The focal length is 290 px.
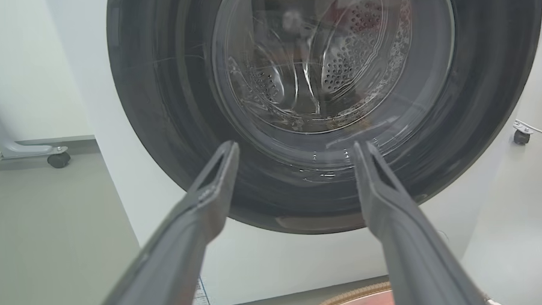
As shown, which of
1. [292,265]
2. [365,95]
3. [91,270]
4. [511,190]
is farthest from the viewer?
[511,190]

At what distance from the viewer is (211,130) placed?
355mm

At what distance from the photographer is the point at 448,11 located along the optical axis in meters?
0.320

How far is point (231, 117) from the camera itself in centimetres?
36.2

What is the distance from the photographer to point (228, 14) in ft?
0.981

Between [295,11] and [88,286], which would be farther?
[88,286]

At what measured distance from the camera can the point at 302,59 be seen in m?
0.361

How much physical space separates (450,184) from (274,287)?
1.153 ft

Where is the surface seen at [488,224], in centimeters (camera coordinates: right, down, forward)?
(60.3, 20.1, 76.8)

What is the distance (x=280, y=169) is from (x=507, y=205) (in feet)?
2.717

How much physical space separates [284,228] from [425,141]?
0.238 metres

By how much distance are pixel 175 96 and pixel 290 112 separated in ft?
0.489

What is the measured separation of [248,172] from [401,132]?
0.228m

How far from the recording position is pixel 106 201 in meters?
0.882

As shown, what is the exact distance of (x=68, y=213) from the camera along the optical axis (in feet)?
2.761

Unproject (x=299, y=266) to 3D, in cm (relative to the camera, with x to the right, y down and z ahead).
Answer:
(5.2, 20.0, 52.3)

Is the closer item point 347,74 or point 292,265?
point 347,74

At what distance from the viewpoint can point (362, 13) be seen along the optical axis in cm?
33.4

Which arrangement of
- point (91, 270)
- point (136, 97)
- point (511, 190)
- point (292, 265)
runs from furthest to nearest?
point (511, 190), point (91, 270), point (292, 265), point (136, 97)

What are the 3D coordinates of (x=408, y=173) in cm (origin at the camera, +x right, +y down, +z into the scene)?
(20.4, 3.1, 42.4)

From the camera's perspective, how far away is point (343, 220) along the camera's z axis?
1.413ft

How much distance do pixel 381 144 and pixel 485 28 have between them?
0.632 feet

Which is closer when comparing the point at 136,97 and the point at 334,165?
the point at 136,97
